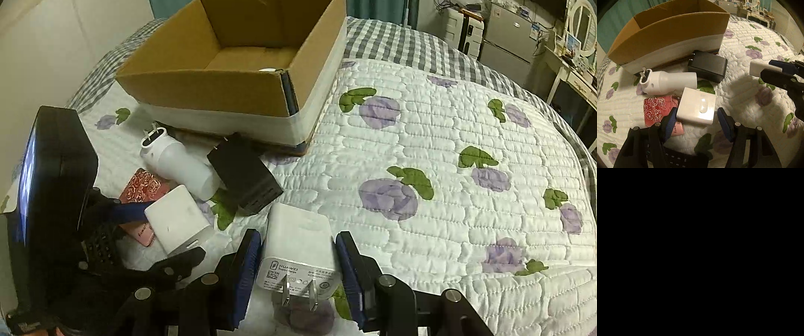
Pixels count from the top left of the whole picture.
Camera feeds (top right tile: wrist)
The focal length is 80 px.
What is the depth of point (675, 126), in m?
0.110
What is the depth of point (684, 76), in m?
0.123
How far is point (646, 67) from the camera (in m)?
0.129
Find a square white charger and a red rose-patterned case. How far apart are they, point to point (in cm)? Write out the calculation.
Square white charger: pixel (696, 106), depth ≈ 10.5 cm
Red rose-patterned case: pixel (655, 110), depth ≈ 11.6 cm
Offset across the image ≈ 7.0 cm
Depth offset = 11.6 - 10.5 = 1.1 cm
Total distance = √(offset across the image² + depth offset²) = √(7.0² + 1.1²) = 7.1 cm
